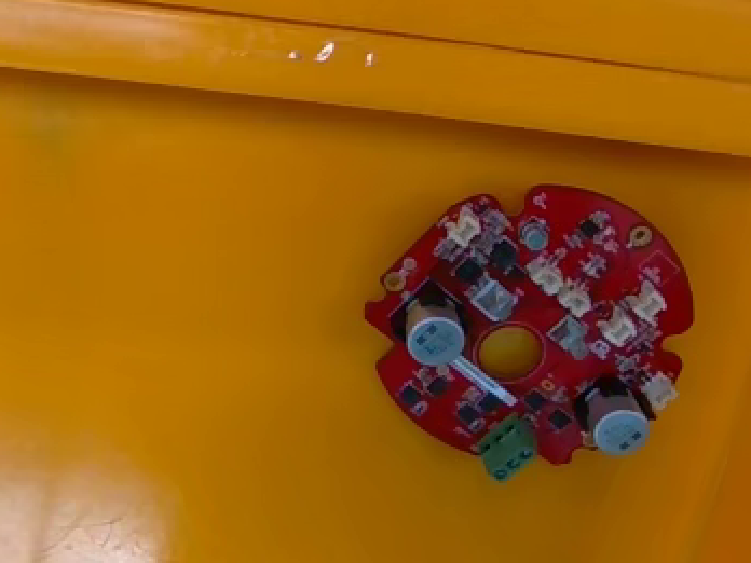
Is a gripper opening of 100 mm too small to fit around the circuit board at (594, 294)? (yes/no)
no

When the yellow bin at (104, 55) is moved to the circuit board at (594, 294), does it go right or left in the photo?
right

Judging by the image, which way, down or up, should the yellow bin at (104, 55) go to reach the circuit board at (594, 294)?
down

